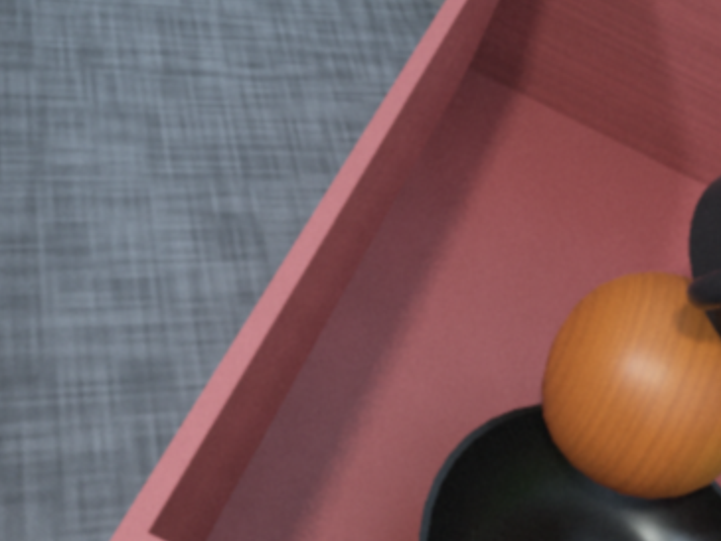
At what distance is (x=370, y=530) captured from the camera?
386 mm

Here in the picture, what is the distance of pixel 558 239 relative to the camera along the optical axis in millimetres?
497

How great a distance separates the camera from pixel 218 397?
8.41 inches

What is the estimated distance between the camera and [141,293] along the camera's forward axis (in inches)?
16.72

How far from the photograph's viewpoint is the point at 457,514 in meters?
0.382

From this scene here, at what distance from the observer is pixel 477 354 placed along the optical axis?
446mm

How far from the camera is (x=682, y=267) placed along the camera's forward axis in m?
0.508

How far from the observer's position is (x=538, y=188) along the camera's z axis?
0.515m
